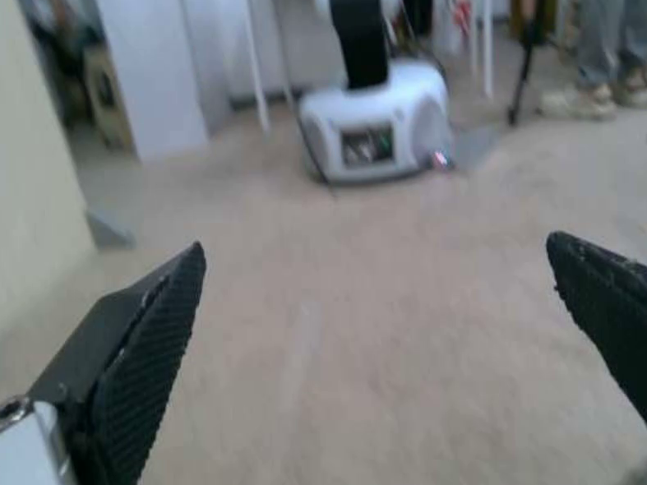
### Is the spot at (x=597, y=201) at less than 0.6 m from the camera?
No.

### is the spot at (x=518, y=388) further away than 0.3 m from cam
Yes.

### Find the depth of the spot at (x=275, y=153). (Unit: metres)
1.521

### Work out how far the spot at (x=387, y=370) is from the camera's viewpoint. (Unit: metres)
0.654

### What is the distance between the spot at (x=387, y=370) and the spot at (x=275, y=153), measured point to point? (Unit: metres)
1.001

### the depth at the spot at (x=527, y=150)? (Unit: metres)
1.245

### Give the depth of the spot at (x=315, y=441) relative to the camera. (Unit: metres)
0.575

### depth from camera for the spot at (x=588, y=481)
(Unit: metres)
0.485

